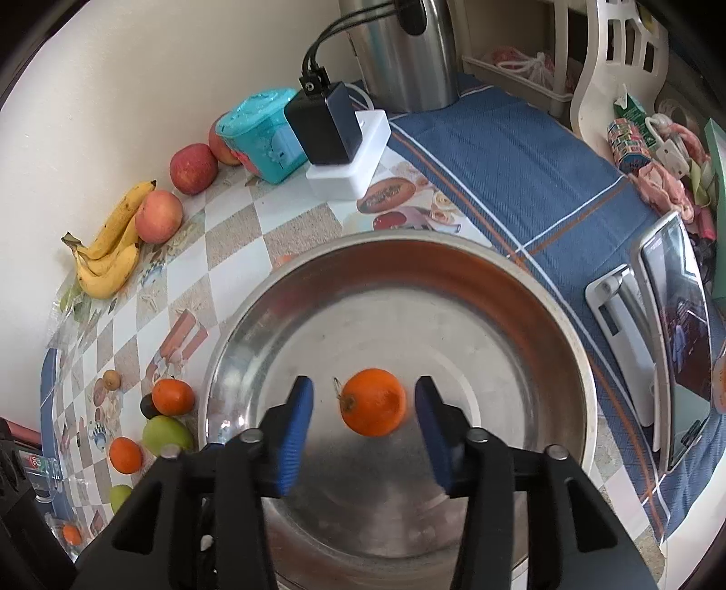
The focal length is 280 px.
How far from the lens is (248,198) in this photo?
0.272m

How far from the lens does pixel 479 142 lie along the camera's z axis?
0.223 metres

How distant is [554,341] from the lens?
12.2 centimetres

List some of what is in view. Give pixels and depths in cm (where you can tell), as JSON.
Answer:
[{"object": "orange", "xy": [373, 401]}, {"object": "tablet", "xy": [676, 331]}, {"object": "blue cloth", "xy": [522, 181], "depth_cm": 19.4}, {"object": "steel bowl", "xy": [535, 290], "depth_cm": 12.9}]

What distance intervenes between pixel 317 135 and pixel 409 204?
0.092m

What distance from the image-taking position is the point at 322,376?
0.583 ft

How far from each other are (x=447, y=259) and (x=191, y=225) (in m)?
0.304

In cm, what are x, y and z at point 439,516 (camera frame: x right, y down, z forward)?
(4.6, 12.0, 12.7)

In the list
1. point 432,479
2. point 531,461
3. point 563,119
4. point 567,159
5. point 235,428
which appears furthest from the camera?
point 563,119

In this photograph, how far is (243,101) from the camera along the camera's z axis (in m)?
0.212

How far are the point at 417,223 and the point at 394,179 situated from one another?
58 mm

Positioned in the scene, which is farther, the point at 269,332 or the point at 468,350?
the point at 269,332

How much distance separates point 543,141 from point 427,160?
13.9 centimetres

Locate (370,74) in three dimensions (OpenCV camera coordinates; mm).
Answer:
(11, -286, 244)

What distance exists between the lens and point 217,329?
0.708 feet

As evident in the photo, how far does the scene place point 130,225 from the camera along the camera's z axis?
0.954 ft

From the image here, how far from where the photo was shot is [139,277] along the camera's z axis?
0.289m

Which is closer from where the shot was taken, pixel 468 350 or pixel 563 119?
pixel 468 350
